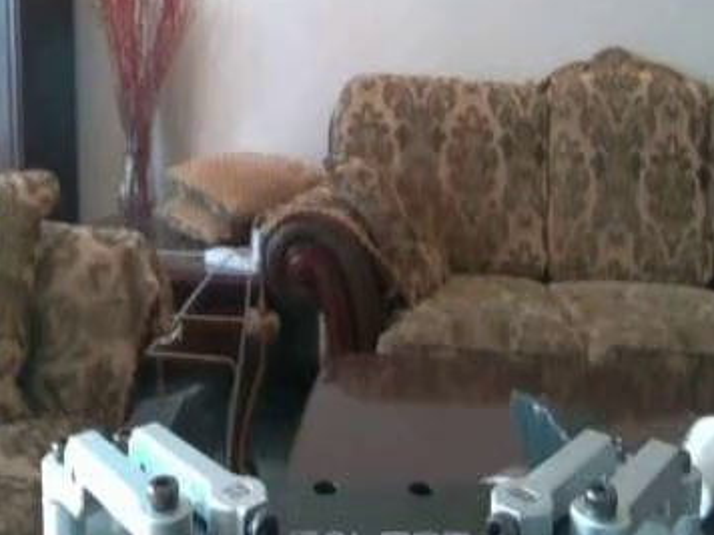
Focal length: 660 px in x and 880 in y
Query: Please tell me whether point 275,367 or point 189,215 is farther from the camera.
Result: point 189,215
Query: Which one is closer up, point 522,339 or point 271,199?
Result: point 522,339
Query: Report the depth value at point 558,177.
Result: about 2.27m
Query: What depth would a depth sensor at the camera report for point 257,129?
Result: about 2.65m
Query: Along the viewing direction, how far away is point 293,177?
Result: about 2.28m
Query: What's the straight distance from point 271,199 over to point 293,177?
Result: about 0.14m
